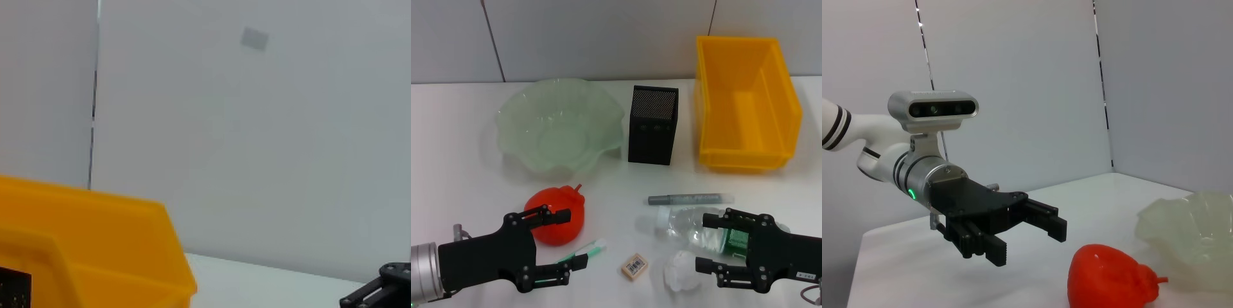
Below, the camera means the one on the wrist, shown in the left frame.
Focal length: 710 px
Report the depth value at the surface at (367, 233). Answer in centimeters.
Its depth is about 82.4 cm.
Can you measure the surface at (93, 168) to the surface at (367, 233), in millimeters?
The distance is about 351 mm.
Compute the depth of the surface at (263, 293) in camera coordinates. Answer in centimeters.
73.5 cm or so.
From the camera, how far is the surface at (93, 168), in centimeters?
The depth is 91.0 cm.
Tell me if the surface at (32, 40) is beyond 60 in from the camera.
No.
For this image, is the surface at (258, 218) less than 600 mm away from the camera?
No.
